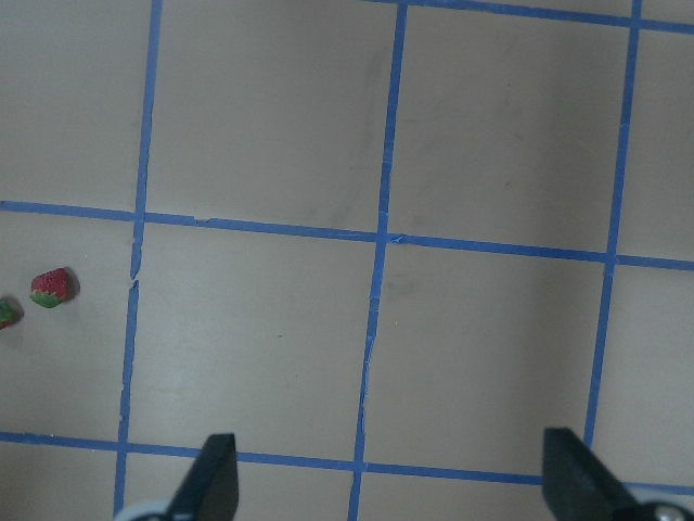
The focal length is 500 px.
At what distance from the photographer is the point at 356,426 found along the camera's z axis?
1.705 feet

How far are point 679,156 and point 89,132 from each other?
59.4cm

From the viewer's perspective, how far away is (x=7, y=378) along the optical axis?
1.675ft

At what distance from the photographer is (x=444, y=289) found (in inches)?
20.22

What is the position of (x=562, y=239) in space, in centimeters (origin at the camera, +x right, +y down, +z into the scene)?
(21.8, -2.4, 51.3)

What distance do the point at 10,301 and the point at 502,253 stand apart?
501 mm

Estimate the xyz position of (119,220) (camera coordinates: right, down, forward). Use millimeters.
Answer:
(-229, -42, 504)

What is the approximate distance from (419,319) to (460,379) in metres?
0.076

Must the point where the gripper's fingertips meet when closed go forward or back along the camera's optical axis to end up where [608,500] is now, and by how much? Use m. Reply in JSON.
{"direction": "back", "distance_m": 0.051}

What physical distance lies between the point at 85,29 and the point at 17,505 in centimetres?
48.9

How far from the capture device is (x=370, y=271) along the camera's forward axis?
51.1cm

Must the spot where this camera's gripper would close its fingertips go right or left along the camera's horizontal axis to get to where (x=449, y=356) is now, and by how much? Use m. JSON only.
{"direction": "right", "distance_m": 0.092}

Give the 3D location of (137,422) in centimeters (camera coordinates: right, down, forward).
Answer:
(-21.6, 16.4, 51.5)

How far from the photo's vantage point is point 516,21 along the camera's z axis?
499mm

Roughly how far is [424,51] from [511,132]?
11.9 cm

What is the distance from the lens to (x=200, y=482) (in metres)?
0.118

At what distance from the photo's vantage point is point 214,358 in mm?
513

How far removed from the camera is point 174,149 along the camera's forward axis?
501 millimetres

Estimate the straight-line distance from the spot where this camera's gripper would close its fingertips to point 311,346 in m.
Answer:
0.359

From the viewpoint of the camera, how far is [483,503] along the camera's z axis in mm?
527

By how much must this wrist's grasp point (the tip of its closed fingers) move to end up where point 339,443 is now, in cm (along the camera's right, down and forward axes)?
(-2.1, 12.9, 36.0)

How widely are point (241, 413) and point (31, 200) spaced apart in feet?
0.983
